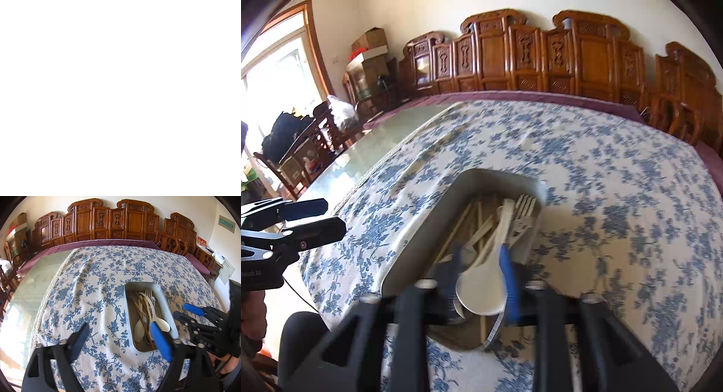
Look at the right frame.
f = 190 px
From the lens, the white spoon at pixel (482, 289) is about 16.7 centimeters away.
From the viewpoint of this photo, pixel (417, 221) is 27.9 centimeters away.
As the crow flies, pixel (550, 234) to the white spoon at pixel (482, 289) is 11.6 centimeters.
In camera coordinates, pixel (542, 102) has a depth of 88.3 centimeters.
